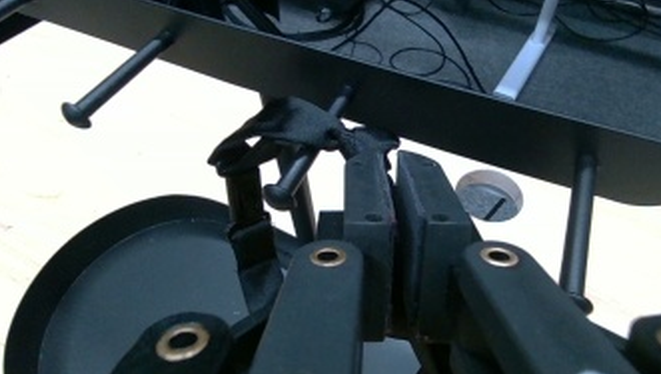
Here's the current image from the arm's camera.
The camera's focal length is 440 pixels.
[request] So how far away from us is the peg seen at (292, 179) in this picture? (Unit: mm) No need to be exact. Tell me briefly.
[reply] Around 92mm.
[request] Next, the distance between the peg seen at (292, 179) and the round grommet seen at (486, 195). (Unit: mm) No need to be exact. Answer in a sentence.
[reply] It comes to 272mm.
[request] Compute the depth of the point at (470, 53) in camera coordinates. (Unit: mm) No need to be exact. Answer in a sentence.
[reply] The point at (470, 53) sits about 1479mm away.
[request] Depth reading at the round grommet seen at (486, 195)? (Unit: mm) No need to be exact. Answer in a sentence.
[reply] The camera is 331mm from the round grommet seen at (486, 195).
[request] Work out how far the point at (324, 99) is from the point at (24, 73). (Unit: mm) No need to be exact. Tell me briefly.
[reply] Around 474mm.
